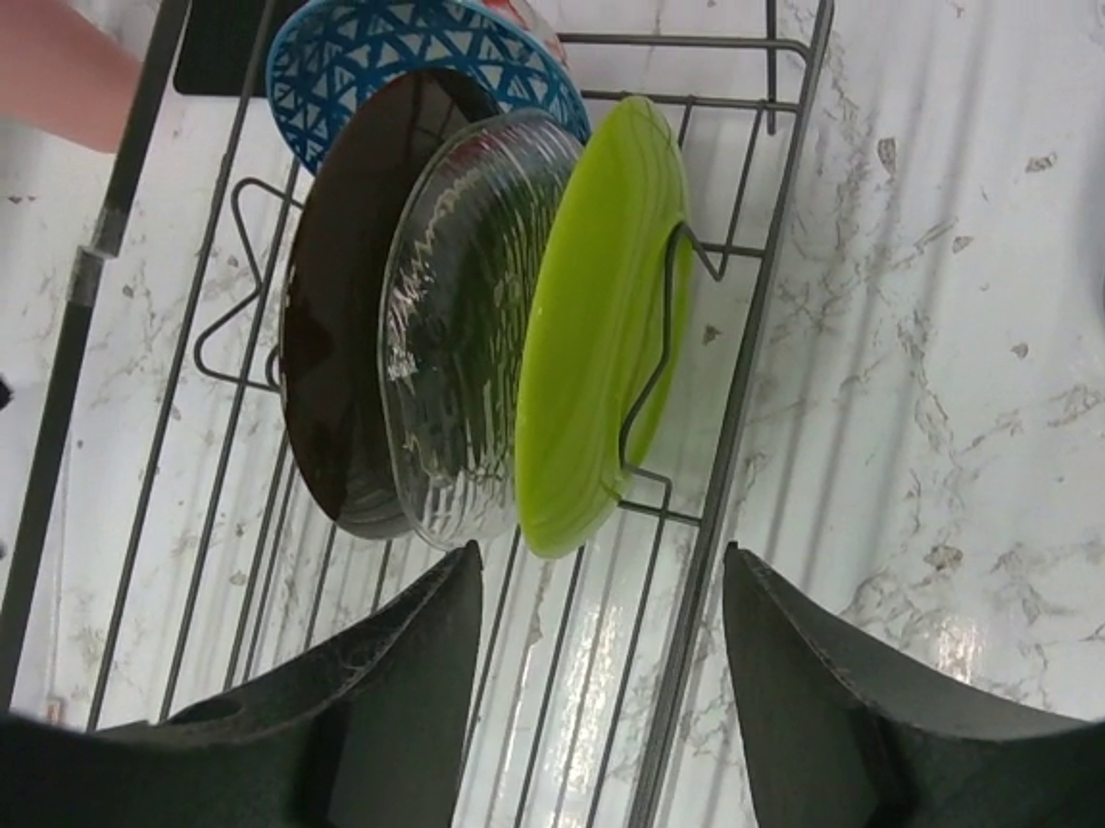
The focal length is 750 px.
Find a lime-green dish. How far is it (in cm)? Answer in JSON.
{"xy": [596, 316], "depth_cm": 19.7}
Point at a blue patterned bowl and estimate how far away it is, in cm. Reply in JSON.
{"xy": [339, 48], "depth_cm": 25.5}
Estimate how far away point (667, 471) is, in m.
0.319
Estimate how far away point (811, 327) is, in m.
0.305
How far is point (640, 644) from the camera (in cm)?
31.6
